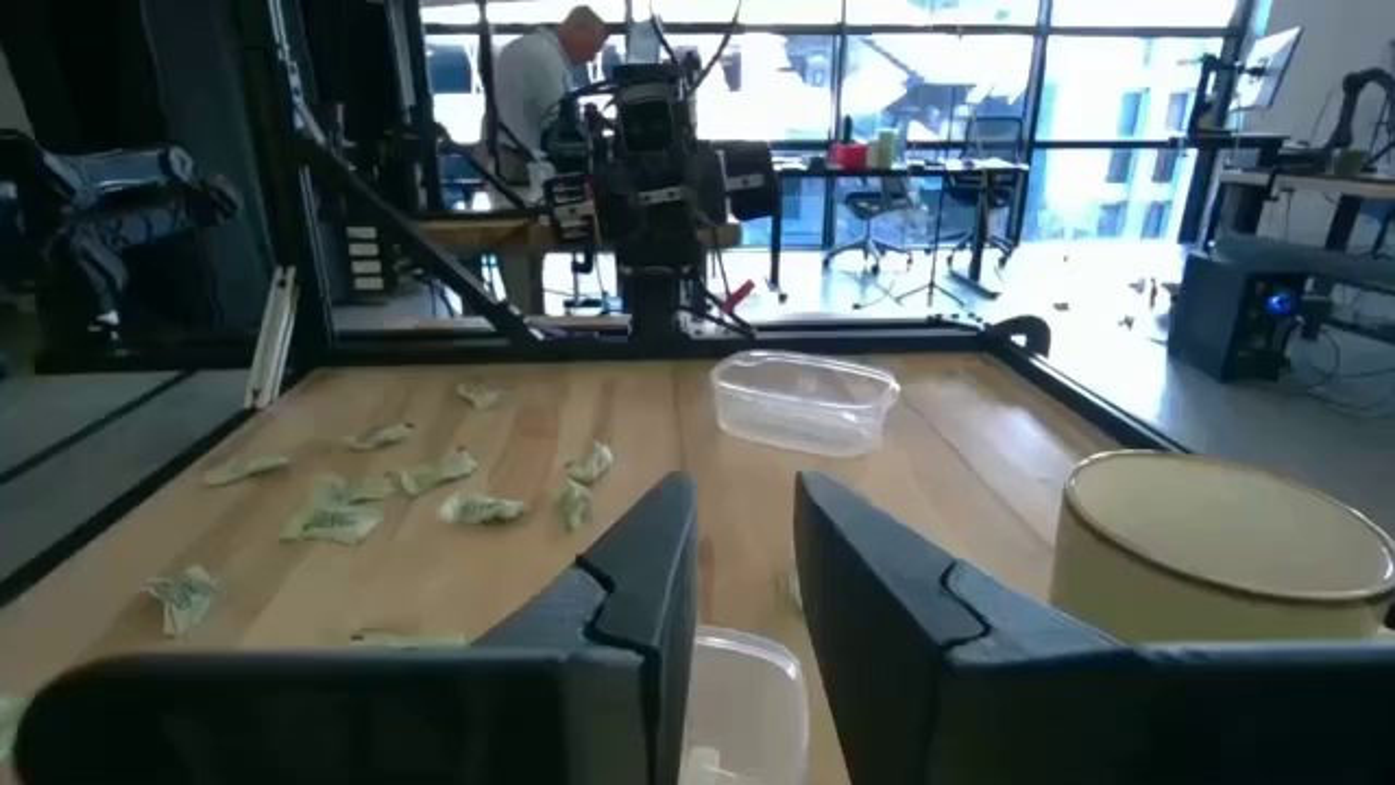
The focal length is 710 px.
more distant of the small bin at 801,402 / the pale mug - the small bin
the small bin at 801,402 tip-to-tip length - 14 cm
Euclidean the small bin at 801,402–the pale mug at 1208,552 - 34 cm
